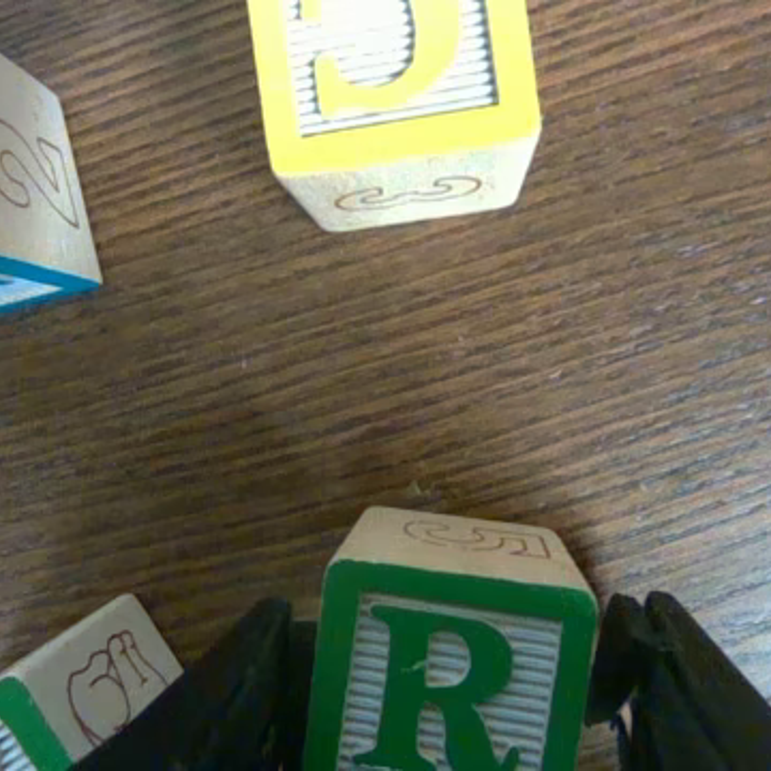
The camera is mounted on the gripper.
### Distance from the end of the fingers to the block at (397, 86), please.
2.8 inches

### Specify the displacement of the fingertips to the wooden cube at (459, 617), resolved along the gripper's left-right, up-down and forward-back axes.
right: 0.2 inches; up: 0.6 inches; back: 0.5 inches

